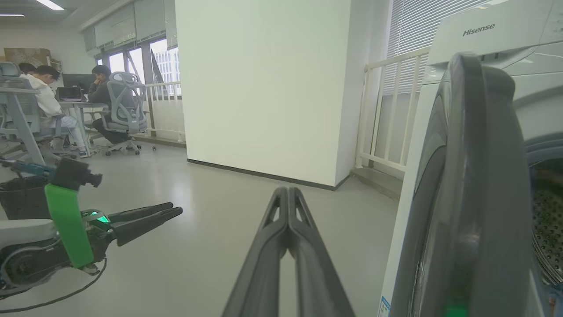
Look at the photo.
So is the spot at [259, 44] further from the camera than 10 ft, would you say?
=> No.
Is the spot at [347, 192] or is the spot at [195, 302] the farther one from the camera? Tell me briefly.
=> Farther: the spot at [347, 192]
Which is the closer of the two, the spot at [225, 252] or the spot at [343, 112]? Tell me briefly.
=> The spot at [225, 252] is in front.
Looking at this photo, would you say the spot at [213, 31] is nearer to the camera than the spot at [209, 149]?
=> Yes.
